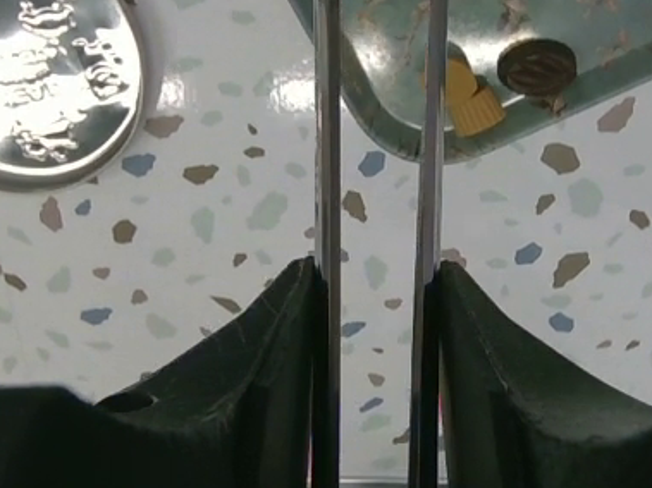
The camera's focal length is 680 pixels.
What's the difference between how far the surface at [97, 275] is and how far the surface at [508, 335] is from the camera?

11.6 inches

30 inches: is the surface at [71, 222] farther than that from the camera? Return a boolean.

false

Can you see whether the surface at [310, 121] or the surface at [465, 347] is farther from the camera?

the surface at [310, 121]

How far back from the lens is the surface at [155, 33]?

12.7 inches

Measure the surface at [28, 262] to the surface at [508, 335], straight line.

13.8 inches

quick q: the surface at [28, 262] under 20 inches from the cam? Return a boolean.

true

